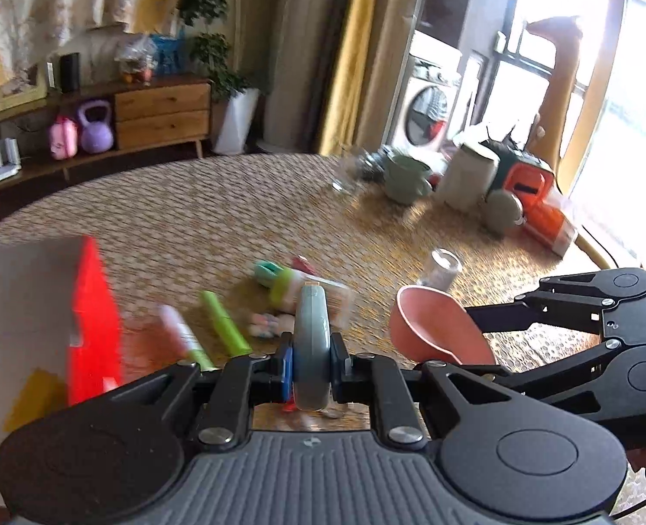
Give the range difference of the white jug near <466, 182> relative to the pink bowl near <433, 329>. Tell me briefly. Close to 40.4cm.
Give the range difference of the green marker near <223, 325> relative to pixel <448, 323>. Tell me briefly. Close to 10.7cm.
Give the range difference of the orange container near <535, 190> relative to the small rabbit toy near <267, 323>. Tell me briefly. Close to 34.3cm.
Give the range difference of pixel <278, 145> relative to the white-and-green pen near <184, 336>. Tell me briefly. Close to 163.4cm.
Is pixel <453, 288> further back in the scene than the toothpick jar near <339, 302>? Answer yes or no. yes
Tell me how far into the scene pixel <175, 98> sits, measured from the camera. Tell me briefly. Depth: 134.3cm.
How far back from the lens is pixel <495, 53>? Answer in a sentence. Pixel <495, 53> sits about 220.6cm away.
How far is the toothpick jar near <339, 302> away from pixel <489, 16>? Tell me briefly. 294.1cm or so.
